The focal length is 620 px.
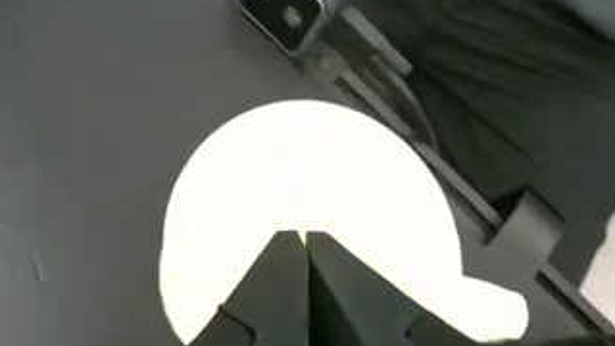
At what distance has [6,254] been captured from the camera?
0.234 m

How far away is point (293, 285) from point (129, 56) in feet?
0.693

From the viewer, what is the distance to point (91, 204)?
24.7cm

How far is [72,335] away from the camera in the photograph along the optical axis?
232 millimetres

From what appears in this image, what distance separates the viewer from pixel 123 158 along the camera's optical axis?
0.256 meters

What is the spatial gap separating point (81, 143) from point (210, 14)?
84mm

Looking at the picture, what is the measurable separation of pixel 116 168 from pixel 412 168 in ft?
0.427

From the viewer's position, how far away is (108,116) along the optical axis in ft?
0.848

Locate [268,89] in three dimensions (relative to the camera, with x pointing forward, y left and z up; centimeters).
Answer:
(28.0, 1.8, 3.8)

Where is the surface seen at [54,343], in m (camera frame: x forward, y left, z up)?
(0.230, 0.096, -0.065)

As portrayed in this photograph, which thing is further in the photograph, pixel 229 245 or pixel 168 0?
pixel 168 0

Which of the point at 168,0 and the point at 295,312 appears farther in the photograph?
the point at 168,0

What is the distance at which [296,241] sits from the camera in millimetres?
101

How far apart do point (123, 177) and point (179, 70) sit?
55 millimetres

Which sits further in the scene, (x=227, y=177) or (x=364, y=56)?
(x=364, y=56)

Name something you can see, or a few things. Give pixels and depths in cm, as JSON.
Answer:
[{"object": "yellow mug", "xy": [300, 198], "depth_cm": 17.7}]

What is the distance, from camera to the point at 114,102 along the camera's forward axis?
261 mm

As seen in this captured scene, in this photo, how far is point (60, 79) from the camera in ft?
0.845
